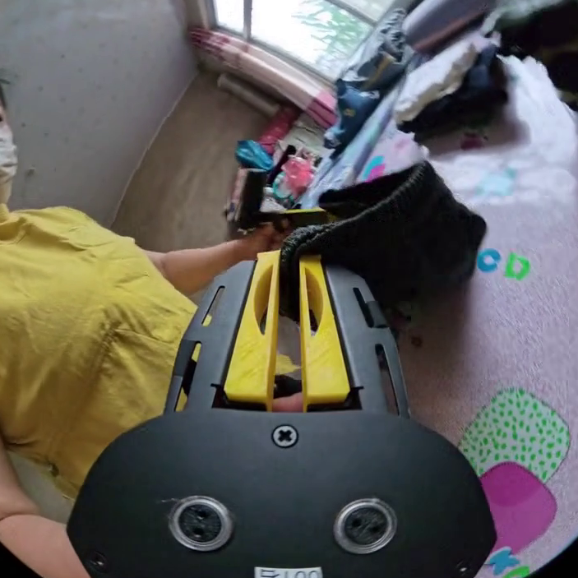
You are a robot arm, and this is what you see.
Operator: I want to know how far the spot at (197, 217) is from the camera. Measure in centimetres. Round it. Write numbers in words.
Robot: Three hundred forty-two centimetres.
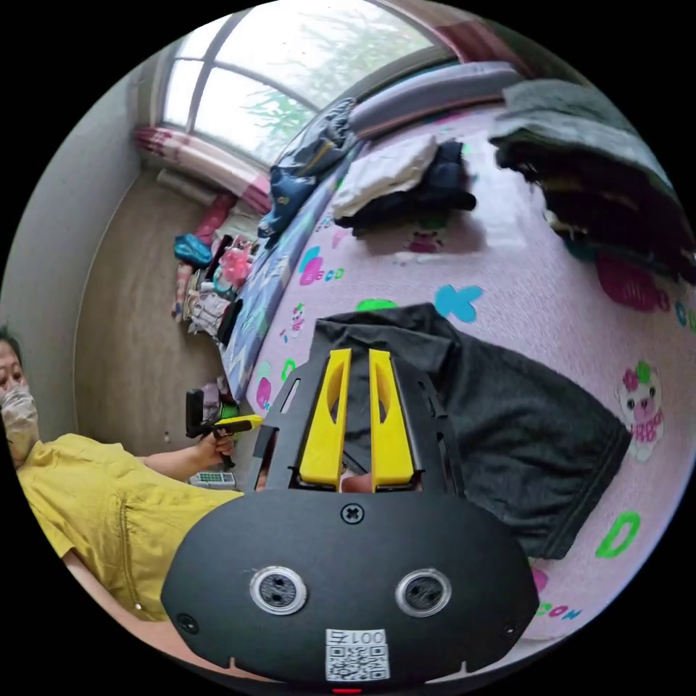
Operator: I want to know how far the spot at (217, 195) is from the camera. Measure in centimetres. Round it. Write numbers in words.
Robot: Two hundred ten centimetres.
